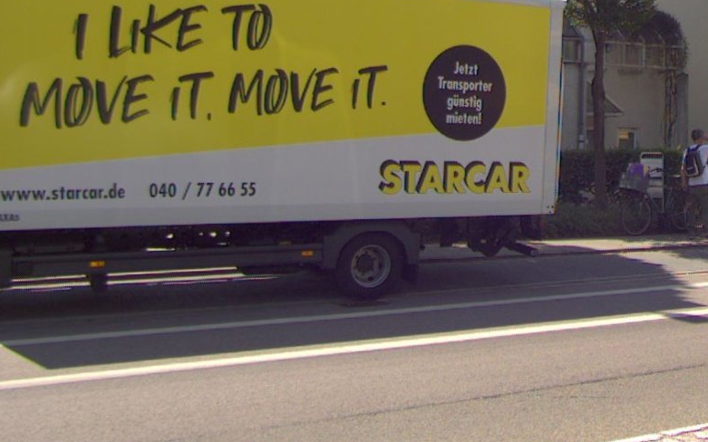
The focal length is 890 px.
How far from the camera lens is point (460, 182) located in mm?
10419

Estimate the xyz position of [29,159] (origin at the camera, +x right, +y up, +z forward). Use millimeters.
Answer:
(-2909, 564, 8992)

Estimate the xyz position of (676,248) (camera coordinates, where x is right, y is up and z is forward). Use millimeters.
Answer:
(5062, -456, 13540)

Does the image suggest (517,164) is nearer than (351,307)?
No

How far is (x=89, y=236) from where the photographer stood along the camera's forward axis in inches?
374

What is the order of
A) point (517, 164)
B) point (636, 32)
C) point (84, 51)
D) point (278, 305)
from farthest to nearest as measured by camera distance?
point (636, 32) → point (517, 164) → point (278, 305) → point (84, 51)

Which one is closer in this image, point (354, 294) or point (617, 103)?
point (354, 294)

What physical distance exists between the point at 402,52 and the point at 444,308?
2874 millimetres

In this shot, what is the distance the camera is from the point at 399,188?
33.4 feet

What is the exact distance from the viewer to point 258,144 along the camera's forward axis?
9619 mm

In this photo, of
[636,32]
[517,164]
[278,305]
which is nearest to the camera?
[278,305]

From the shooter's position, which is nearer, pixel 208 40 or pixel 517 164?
pixel 208 40

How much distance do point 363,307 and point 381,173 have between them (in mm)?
1614

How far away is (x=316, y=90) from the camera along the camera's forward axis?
31.9ft

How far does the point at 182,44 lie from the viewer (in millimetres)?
9234

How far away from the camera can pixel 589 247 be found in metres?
13.7

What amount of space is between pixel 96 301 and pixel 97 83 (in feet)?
7.19

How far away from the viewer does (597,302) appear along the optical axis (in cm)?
895

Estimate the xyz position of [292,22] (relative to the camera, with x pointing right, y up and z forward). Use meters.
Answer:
(-0.62, 2.00, 9.52)

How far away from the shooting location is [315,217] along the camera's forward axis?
10593mm

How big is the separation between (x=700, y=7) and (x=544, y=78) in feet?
53.1

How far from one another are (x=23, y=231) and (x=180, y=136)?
1.70 metres

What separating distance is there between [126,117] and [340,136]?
83.5 inches
